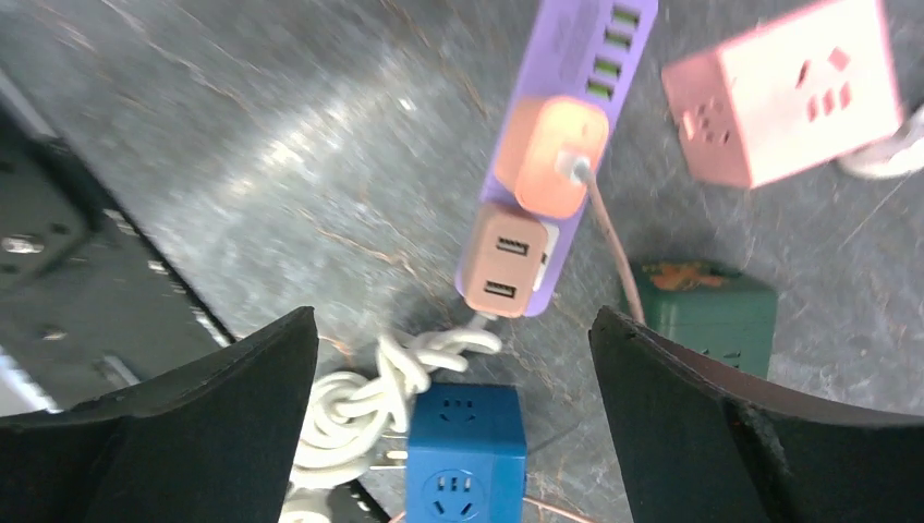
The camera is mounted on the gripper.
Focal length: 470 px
How far is the green cube socket at pixel (707, 304) from the end effector fingertips?

0.124 meters.

Measured only along the gripper's pointing direction, how far away from the fingertips is the pink socket cube at pixel (783, 97)?

0.083 meters.

Which way, and how far, should the hand shift sideways to be centered on the pink socket cube at pixel (783, 97)?

Right by 0.128 meters.

Find the left/right offset of the blue cube socket at pixel (466, 440) relative to the tips of the gripper.

Right by 0.005 meters.

